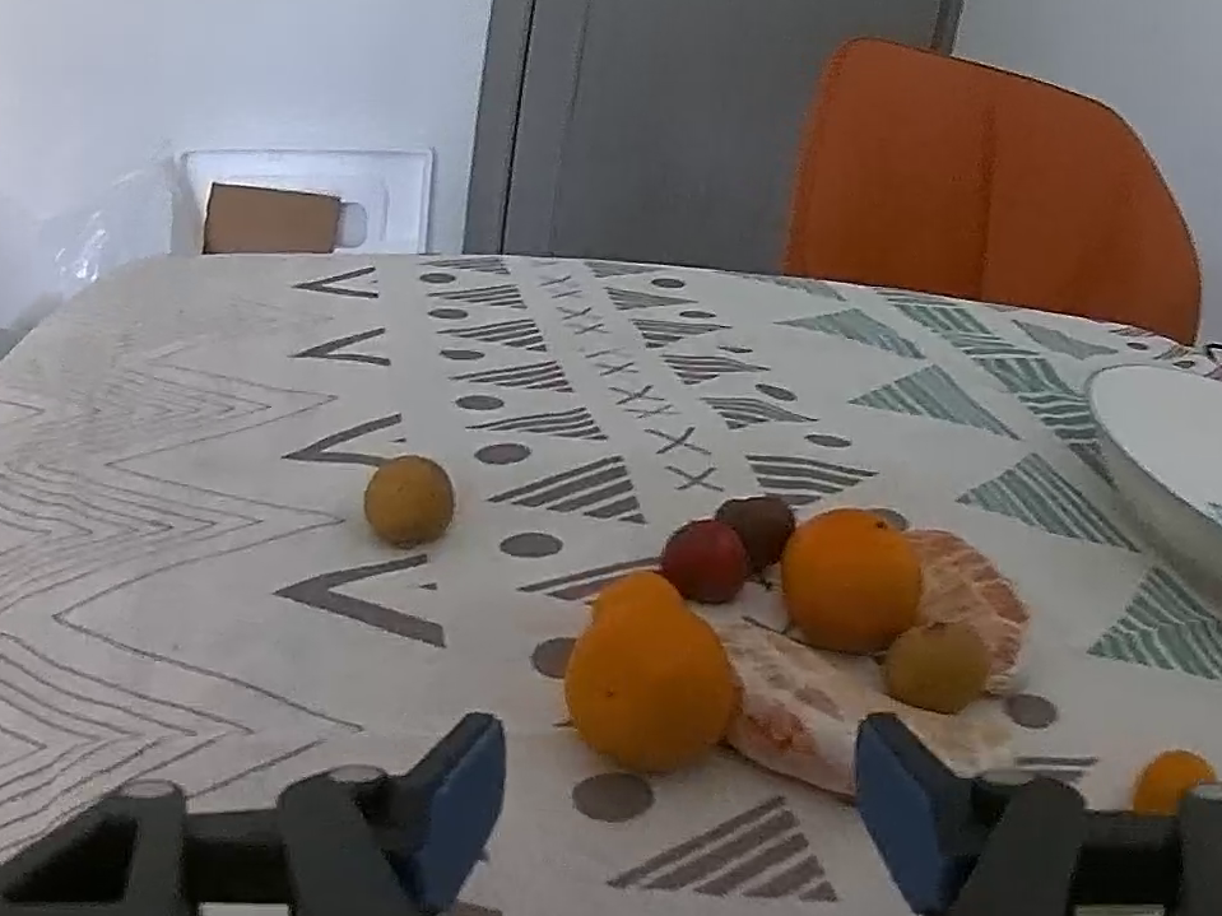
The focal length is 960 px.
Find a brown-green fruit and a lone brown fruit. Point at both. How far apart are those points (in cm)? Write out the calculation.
Brown-green fruit: at (934, 665), depth ≈ 23.9 cm
Lone brown fruit: at (409, 500), depth ≈ 26.3 cm
Difference across the image ≈ 14.9 cm
Depth difference = 26.3 − 23.9 = 2.4 cm
Distance = √(difference across the image² + depth difference²) = √(14.9² + 2.4²) = 15.1 cm
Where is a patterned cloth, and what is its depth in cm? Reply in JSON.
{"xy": [122, 551], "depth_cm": 23.9}
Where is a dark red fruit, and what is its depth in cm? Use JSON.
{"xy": [705, 559], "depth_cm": 26.8}
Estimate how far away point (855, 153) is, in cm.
74.8
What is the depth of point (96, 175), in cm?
136.9
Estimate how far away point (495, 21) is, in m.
1.448
